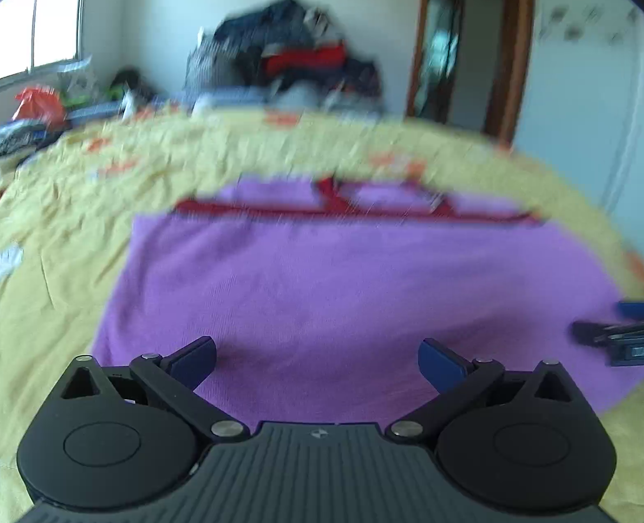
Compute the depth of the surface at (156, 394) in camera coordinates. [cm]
6.8
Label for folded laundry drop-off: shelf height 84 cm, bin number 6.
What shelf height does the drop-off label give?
The label gives a shelf height of 84 cm.
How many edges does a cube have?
Twelve edges
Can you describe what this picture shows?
An open black gripper faces a purple piece of fabric with dark red trim spread on a yellow patterned bed, with a pile of clothes, a window and a doorway behind.
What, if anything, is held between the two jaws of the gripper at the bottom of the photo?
Nothing is held between the jaws; they are open and empty.
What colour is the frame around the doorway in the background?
Brown
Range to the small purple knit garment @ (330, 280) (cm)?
20.5
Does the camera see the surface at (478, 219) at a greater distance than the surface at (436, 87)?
No.
